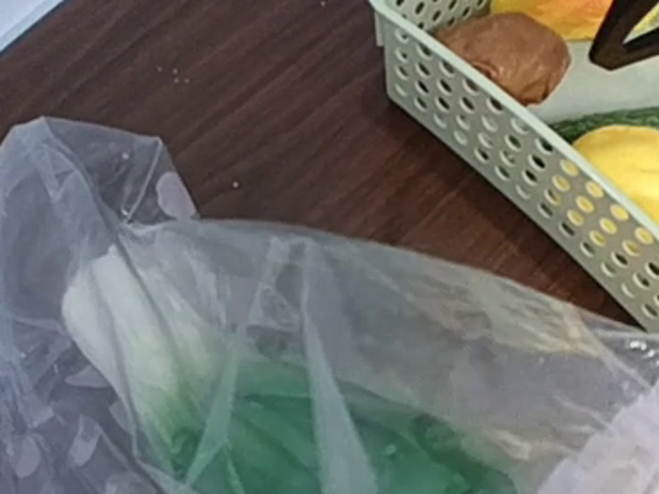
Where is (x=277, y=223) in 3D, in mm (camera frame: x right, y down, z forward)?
(-28, -13, 325)

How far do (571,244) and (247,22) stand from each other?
0.252m

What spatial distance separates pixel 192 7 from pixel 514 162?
25.3 centimetres

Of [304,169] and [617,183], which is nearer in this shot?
[617,183]

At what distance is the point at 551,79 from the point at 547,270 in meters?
0.103

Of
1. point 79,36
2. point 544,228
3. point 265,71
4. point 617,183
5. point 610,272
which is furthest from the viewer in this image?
point 79,36

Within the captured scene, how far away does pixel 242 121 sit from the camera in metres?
0.353

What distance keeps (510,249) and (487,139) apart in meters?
0.061

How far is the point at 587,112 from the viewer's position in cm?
34.0

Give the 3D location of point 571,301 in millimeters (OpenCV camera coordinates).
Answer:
(127, 26, 296)

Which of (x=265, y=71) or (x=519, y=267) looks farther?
(x=265, y=71)

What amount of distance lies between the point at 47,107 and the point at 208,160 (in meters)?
0.133

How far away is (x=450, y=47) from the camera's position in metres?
0.297

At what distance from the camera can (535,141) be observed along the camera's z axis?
254 mm

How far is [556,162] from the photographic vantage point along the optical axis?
252 millimetres

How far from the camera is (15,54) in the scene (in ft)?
1.304

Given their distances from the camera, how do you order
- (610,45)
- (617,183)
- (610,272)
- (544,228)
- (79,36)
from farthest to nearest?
1. (79,36)
2. (544,228)
3. (610,272)
4. (617,183)
5. (610,45)

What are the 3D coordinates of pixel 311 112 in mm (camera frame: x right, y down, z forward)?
(-10, -80, 352)

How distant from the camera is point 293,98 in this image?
1.171ft

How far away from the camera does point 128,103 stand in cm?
36.6

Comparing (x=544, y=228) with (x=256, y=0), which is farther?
(x=256, y=0)

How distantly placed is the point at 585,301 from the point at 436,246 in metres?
0.086

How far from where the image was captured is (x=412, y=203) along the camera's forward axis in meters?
0.324
